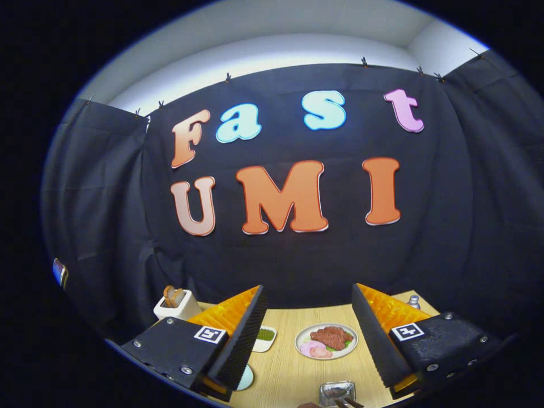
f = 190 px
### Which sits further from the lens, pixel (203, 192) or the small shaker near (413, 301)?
pixel (203, 192)

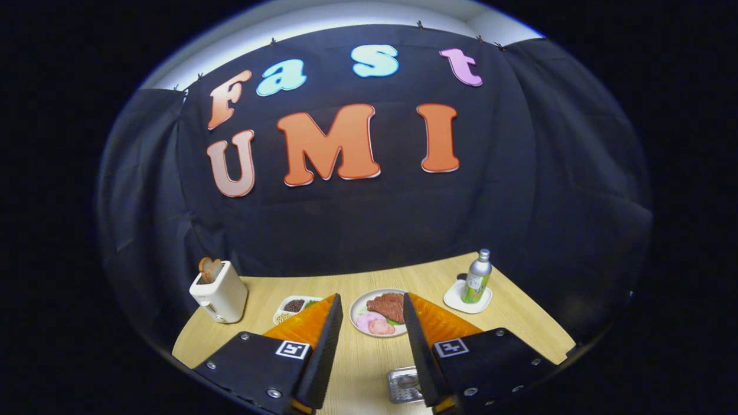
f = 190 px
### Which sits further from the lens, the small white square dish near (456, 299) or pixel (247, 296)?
pixel (247, 296)

